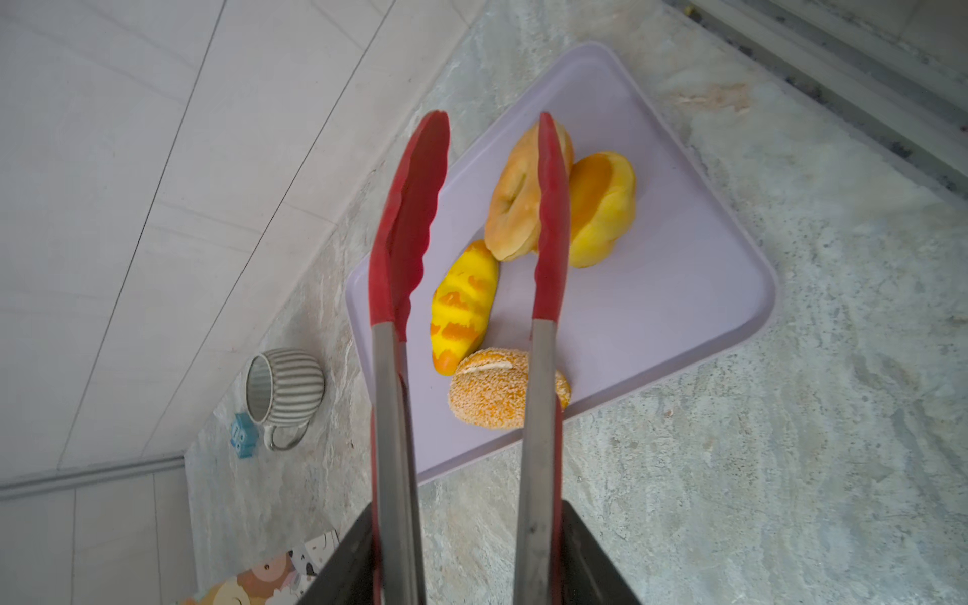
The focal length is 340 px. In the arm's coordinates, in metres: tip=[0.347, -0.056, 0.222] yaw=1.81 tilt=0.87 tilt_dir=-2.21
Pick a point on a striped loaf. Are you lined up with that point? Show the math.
Striped loaf: pixel (464, 304)
Where the gripper would land if it went straight down: (462, 521)
Error right in the picture ≈ -0.123 m
Error up in the picture ≈ 0.104 m
Picture right, in the arm's axes = (cos(yaw), sin(yaw)) = (cos(1.81), sin(1.81)) = (-0.237, 0.972)
Picture up, in the arm's axes = (-sin(yaw), cos(yaw)) = (-0.972, -0.237)
Move = error right × picture right + error up × picture up = -0.123 × (-0.237, 0.972) + 0.104 × (-0.972, -0.237) = (-0.072, -0.144) m
Target = tip + move = (0.347, -0.056) + (-0.072, -0.144) = (0.275, -0.200) m
Distance to move = √((-0.072)² + (-0.144)²) = 0.161 m
Lined up (within 0.02 m)? 0.161 ≥ 0.02, so no
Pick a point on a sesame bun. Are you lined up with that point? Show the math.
Sesame bun: pixel (503, 389)
Where the gripper would land if it went straight down: (462, 521)
Error right in the picture ≈ -0.075 m (measured in the arm's xy plane; from this camera angle, the point appears right of the landing spot)
Error up in the picture ≈ 0.032 m
Picture right, in the arm's axes = (cos(yaw), sin(yaw)) = (cos(1.81), sin(1.81)) = (-0.237, 0.972)
Picture up, in the arm's axes = (-sin(yaw), cos(yaw)) = (-0.972, -0.237)
Move = error right × picture right + error up × picture up = -0.075 × (-0.237, 0.972) + 0.032 × (-0.972, -0.237) = (-0.013, -0.080) m
Target = tip + move = (0.347, -0.056) + (-0.013, -0.080) = (0.334, -0.136) m
Distance to move = √((-0.013)² + (-0.080)²) = 0.081 m
Lined up (within 0.02 m)? 0.081 ≥ 0.02, so no
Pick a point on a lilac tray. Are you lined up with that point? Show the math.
Lilac tray: pixel (681, 293)
Where the gripper would land if it went straight down: (462, 521)
Error right in the picture ≈ 0.044 m
Error up in the picture ≈ 0.095 m
Picture right, in the arm's axes = (cos(yaw), sin(yaw)) = (cos(1.81), sin(1.81)) = (-0.237, 0.972)
Picture up, in the arm's axes = (-sin(yaw), cos(yaw)) = (-0.972, -0.237)
Move = error right × picture right + error up × picture up = 0.044 × (-0.237, 0.972) + 0.095 × (-0.972, -0.237) = (-0.103, 0.020) m
Target = tip + move = (0.347, -0.056) + (-0.103, 0.020) = (0.244, -0.036) m
Distance to move = √((-0.103)² + 0.020²) = 0.105 m
Lined up (within 0.02 m)? 0.105 ≥ 0.02, so no
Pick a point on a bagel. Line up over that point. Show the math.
Bagel: pixel (516, 193)
Where the gripper would land if it went straight down: (462, 521)
Error right in the picture ≈ -0.060 m (measured in the arm's xy plane; from this camera angle, the point appears right of the landing spot)
Error up in the picture ≈ 0.180 m
Picture right, in the arm's axes = (cos(yaw), sin(yaw)) = (cos(1.81), sin(1.81)) = (-0.237, 0.972)
Picture up, in the arm's axes = (-sin(yaw), cos(yaw)) = (-0.972, -0.237)
Move = error right × picture right + error up × picture up = -0.060 × (-0.237, 0.972) + 0.180 × (-0.972, -0.237) = (-0.161, -0.101) m
Target = tip + move = (0.347, -0.056) + (-0.161, -0.101) = (0.186, -0.157) m
Distance to move = √((-0.161)² + (-0.101)²) = 0.190 m
Lined up to begin with (within 0.02 m)? 0.190 ≥ 0.02, so no
